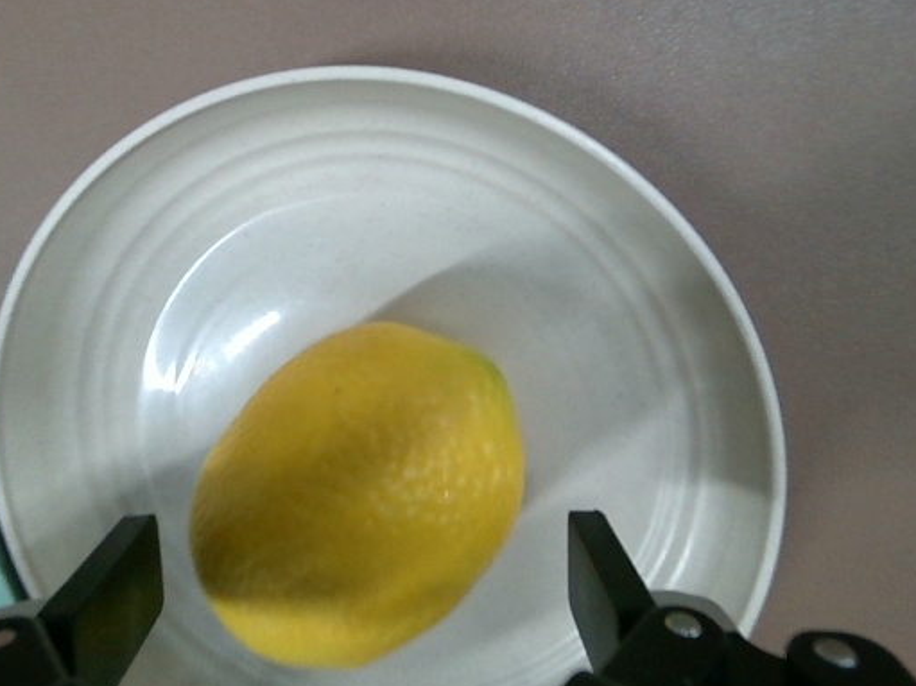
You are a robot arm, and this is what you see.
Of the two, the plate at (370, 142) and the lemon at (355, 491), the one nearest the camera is the lemon.
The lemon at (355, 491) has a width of 0.073m.
